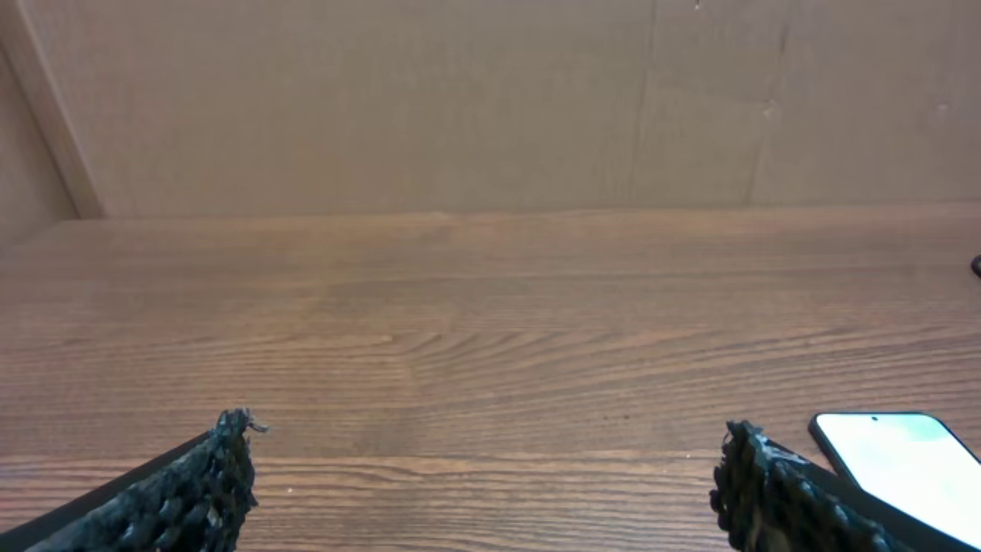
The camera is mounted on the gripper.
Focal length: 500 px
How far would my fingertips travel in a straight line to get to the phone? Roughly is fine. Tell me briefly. 31 centimetres, roughly.
